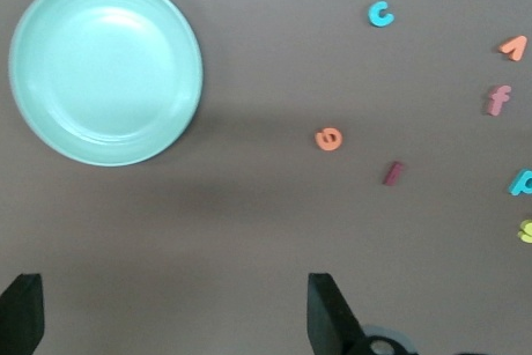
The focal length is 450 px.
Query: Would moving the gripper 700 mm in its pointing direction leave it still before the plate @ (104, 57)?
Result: no
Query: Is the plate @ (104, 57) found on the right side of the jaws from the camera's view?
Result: no
